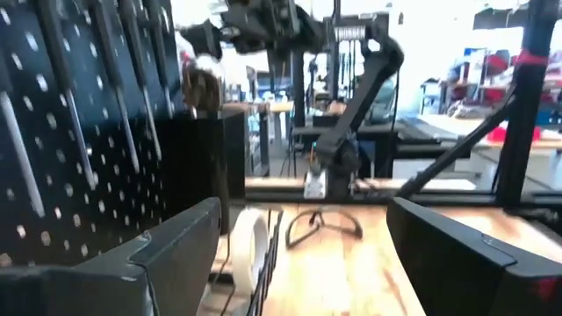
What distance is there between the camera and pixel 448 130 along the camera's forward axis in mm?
2566

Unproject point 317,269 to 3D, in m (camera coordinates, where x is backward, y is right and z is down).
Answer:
(-0.443, 0.053, 0.169)

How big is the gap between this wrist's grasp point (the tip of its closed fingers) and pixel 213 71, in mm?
174

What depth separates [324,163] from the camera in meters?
0.657

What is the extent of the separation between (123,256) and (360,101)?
649 millimetres

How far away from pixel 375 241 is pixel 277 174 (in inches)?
102.30

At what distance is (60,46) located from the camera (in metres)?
0.161

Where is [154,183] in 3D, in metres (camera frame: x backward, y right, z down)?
(-0.309, -0.140, 0.024)

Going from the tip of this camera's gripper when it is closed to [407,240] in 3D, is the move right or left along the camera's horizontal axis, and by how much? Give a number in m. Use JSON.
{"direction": "right", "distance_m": 0.031}

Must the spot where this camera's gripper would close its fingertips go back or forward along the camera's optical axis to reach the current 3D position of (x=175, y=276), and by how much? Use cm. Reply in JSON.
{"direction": "back", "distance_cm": 4.2}

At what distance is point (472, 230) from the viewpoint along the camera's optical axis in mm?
78

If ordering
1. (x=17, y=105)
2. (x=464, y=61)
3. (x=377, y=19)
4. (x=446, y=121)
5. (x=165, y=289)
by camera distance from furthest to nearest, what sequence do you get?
1. (x=464, y=61)
2. (x=446, y=121)
3. (x=377, y=19)
4. (x=17, y=105)
5. (x=165, y=289)

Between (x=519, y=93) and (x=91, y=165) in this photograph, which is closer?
(x=91, y=165)

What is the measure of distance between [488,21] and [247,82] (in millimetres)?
4323

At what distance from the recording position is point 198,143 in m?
0.272

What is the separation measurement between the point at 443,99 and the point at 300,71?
4315 mm

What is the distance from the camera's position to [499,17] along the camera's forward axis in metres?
4.307

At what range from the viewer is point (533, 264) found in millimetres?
60

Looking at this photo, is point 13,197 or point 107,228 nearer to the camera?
point 13,197

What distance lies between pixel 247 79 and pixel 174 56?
2081 millimetres

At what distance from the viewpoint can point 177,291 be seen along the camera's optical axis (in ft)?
0.226

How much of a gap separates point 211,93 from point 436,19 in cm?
544.9

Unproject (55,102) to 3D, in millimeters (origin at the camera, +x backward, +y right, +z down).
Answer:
(-178, -144, -37)

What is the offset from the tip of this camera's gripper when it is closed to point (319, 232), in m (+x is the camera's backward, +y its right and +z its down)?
(-0.443, 0.060, 0.120)

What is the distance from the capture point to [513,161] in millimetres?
591

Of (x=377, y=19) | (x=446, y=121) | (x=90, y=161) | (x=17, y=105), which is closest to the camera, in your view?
(x=17, y=105)

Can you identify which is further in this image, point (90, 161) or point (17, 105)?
point (90, 161)
